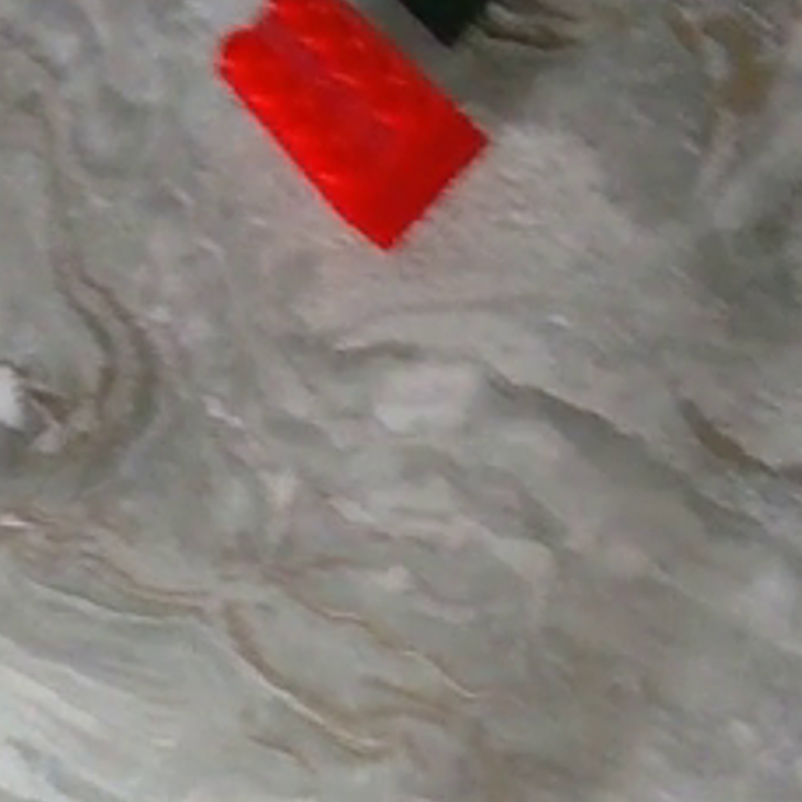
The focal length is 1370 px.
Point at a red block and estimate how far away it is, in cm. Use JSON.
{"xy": [348, 106], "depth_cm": 28.2}
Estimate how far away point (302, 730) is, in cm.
27.2
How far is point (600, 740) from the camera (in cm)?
23.4
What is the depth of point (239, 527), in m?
0.297
